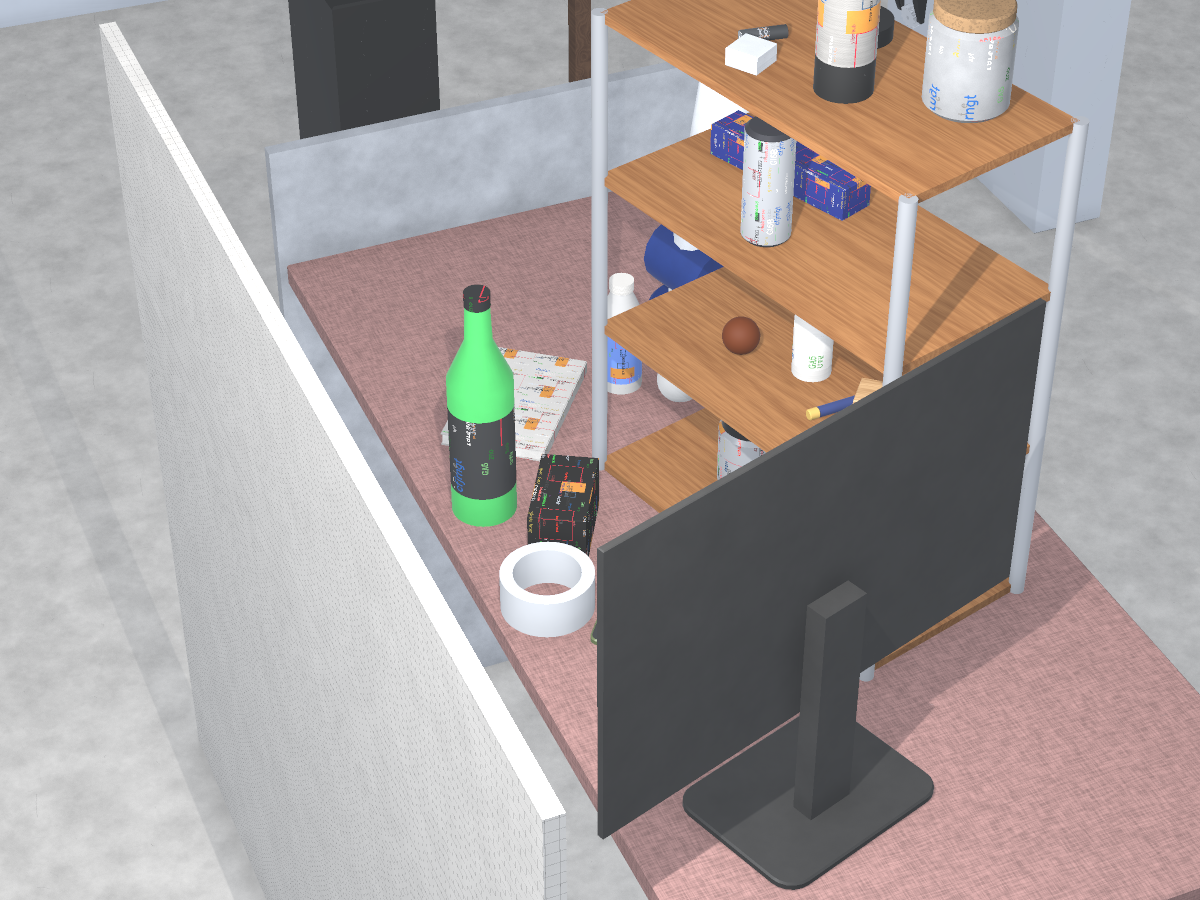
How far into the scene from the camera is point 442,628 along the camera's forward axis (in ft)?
6.998

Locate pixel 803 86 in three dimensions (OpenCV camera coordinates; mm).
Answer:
(202, -360, 2447)

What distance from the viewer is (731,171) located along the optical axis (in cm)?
269.5

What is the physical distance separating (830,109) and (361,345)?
3.007 feet

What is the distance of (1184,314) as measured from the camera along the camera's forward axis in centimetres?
462.2

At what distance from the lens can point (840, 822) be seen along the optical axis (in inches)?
97.23

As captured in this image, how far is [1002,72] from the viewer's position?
2.360 metres

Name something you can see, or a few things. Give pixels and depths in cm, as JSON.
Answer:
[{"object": "block", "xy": [751, 54], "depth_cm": 245.5}, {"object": "jar", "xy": [970, 59], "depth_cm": 234.1}]

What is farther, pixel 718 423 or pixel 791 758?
pixel 718 423

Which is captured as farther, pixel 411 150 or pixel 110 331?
pixel 110 331

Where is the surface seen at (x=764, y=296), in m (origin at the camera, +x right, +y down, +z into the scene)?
(0.190, -0.177, 2.853)

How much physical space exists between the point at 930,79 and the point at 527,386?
32.30 inches

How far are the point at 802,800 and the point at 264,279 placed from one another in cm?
249.1

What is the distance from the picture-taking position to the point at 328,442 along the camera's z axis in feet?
7.724

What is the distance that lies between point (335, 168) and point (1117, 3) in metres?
1.938

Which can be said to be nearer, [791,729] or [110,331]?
[791,729]

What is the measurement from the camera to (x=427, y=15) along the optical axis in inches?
160.32

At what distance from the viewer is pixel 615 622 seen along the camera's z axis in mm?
2124
